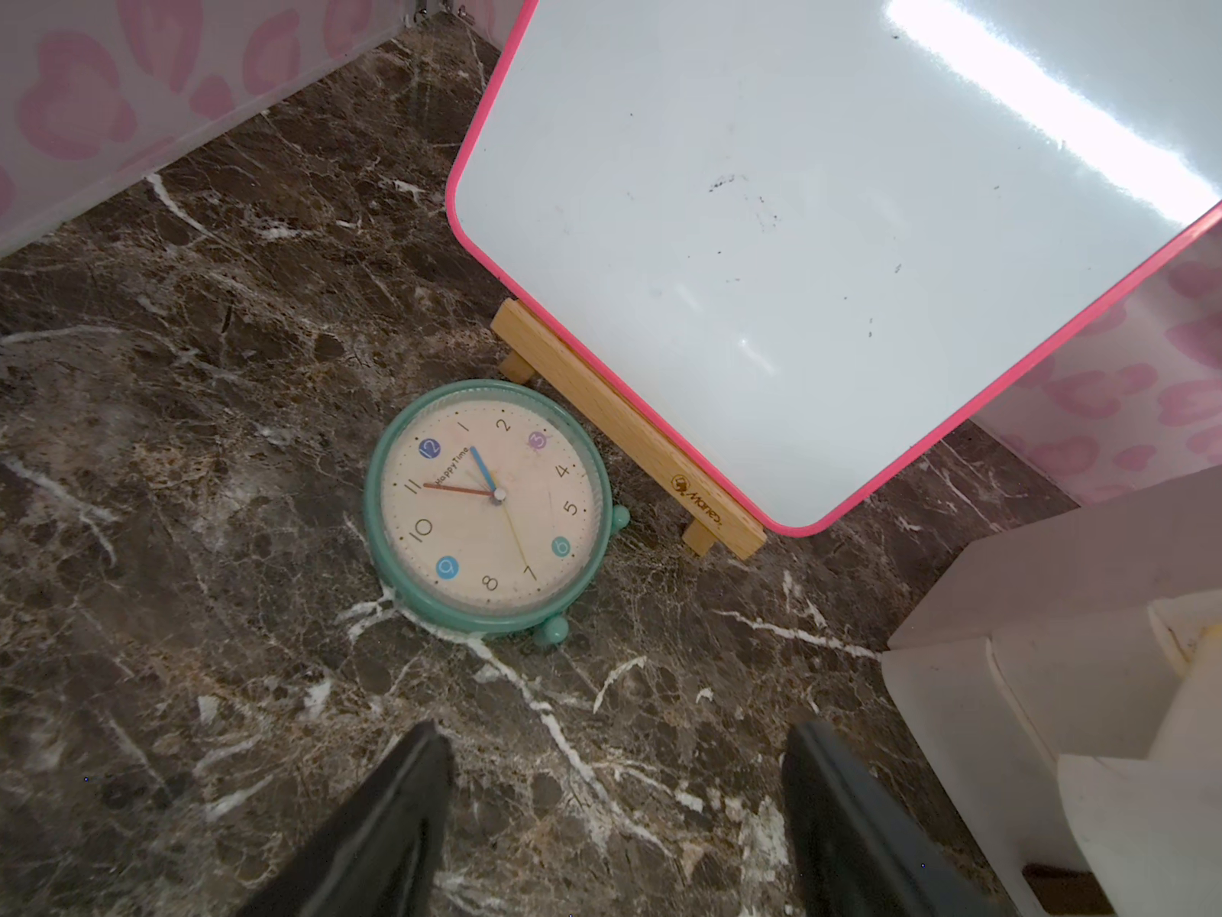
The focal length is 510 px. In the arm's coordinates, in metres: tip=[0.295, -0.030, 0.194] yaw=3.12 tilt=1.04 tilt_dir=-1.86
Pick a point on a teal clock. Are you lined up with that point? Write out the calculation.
Teal clock: at (488, 507)
Going straight down, the gripper lands at: (457, 759)
Offset right in the image ≈ -0.006 m (as if seen from straight overhead; perspective puts the point's pixel right of the landing spot)
Offset up in the image ≈ 0.104 m
Image right, in the arm's axes = (cos(yaw), sin(yaw)) = (cos(3.12), sin(3.12)) = (-1.000, 0.022)
Image up, in the arm's axes = (-sin(yaw), cos(yaw)) = (-0.022, -1.000)
Move = offset right × image right + offset up × image up = -0.006 × (-1.000, 0.022) + 0.104 × (-0.022, -1.000) = (0.004, -0.104) m
Goal = tip + move = (0.295, -0.030) + (0.004, -0.104) = (0.299, -0.134) m
Distance to move = √(0.004² + (-0.104)²) = 0.104 m
Lined up (within 0.02 m)? 0.104 ≥ 0.02, so no
